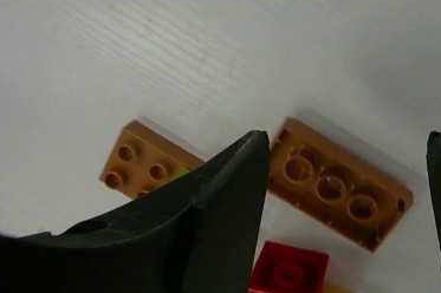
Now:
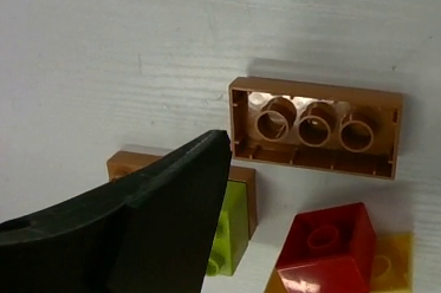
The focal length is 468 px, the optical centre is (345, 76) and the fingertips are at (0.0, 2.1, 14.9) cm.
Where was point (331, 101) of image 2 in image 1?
[355, 172]
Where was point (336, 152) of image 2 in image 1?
[337, 213]
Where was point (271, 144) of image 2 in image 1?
[285, 182]
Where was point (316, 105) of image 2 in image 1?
[339, 168]
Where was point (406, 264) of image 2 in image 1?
out of view
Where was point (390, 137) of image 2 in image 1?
[387, 220]
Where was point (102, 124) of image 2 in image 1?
[132, 92]
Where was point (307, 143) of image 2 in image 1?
[320, 196]
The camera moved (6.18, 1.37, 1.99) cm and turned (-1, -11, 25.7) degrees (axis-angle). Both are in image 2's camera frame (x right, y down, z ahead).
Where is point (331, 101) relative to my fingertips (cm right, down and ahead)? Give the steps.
Match in image 1: (355, 172)
Lens distortion: small
Without the rotation = (355, 172) rotated by (1, 11, -25.7) degrees = (484, 132)
Disparity in x = 484 - 331 = 153 px
Pixels from centre = 484 - 345 = 139 px
Depth = (focal length × move right - pixels from centre × move ahead) / disparity = (468 × 6.18 - 139 × 1.99) / 153 = (2892.24 - 276.61) / 153 = 2615.63 / 153 = 17.1 cm
Right of the camera = (x - centre x) × depth / focal length = (331 - 345) × 17.1 / 468 = -0.5 cm
Down from the camera = (y - centre y) × depth / focal length = (101 - 76) × 17.1 / 468 = 0.9 cm
From the fingertips = (right, down, depth) - fingertips = (-0.5, 0.9, 17.1) - (0.0, 2.1, 14.9) = (-0.5, -1.2, 2.2) cm
Is that point where the fingertips would close? no
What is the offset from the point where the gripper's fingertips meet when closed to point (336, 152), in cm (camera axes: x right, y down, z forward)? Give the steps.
Match in image 1: (337, 213)
Lens distortion: small
Without the rotation = (337, 213) rotated by (1, 11, -25.7) degrees = (485, 178)
Disparity in x = 485 - 336 = 149 px
Pixels from centre = 485 - 345 = 140 px
Depth = (focal length × move right - pixels from centre × move ahead) / disparity = (468 × 6.18 - 140 × 1.99) / 149 = (2892.24 - 278.6) / 149 = 2613.64 / 149 = 17.5 cm
Right of the camera = (x - centre x) × depth / focal length = (336 - 345) × 17.5 / 468 = -0.3 cm
Down from the camera = (y - centre y) × depth / focal length = (152 - 76) × 17.5 / 468 = 2.8 cm
From the fingertips = (right, down, depth) - fingertips = (-0.3, 2.8, 17.5) - (0.0, 2.1, 14.9) = (-0.3, 0.7, 2.6) cm
Is that point where the fingertips would close? no
